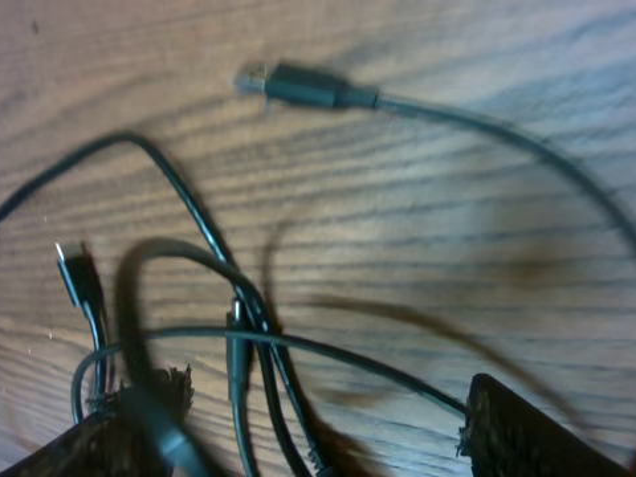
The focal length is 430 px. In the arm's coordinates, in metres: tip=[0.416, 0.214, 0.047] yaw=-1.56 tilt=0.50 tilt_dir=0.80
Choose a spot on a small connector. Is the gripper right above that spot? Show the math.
Small connector: at (298, 85)
Where the gripper would land: (389, 326)
Error right in the image ≈ -0.029 m
Error up in the image ≈ 0.080 m
Image right, in the arm's axes = (cos(yaw), sin(yaw)) = (cos(-1.56), sin(-1.56)) = (0.011, -1.000)
Image up, in the arm's axes = (-sin(yaw), cos(yaw)) = (1.000, 0.011)
Move = error right × image right + error up × image up = -0.029 × (0.011, -1.000) + 0.080 × (1.000, 0.011) = (0.080, 0.030) m
New position = tip + move = (0.416, 0.214) + (0.080, 0.030) = (0.496, 0.244) m
Distance to move = √(0.080² + 0.030²) = 0.085 m
Lined up (within 0.02 m)? 0.085 ≥ 0.02, so no
